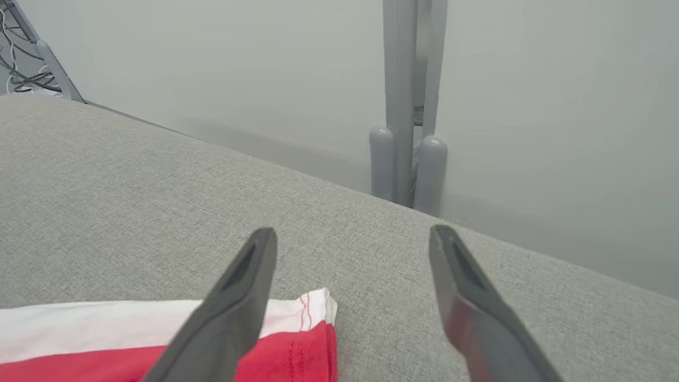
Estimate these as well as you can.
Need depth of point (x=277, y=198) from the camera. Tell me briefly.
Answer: 30.6cm from the camera.
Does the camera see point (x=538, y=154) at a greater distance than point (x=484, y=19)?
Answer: yep
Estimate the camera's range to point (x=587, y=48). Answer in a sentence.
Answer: Its depth is about 31.8cm.
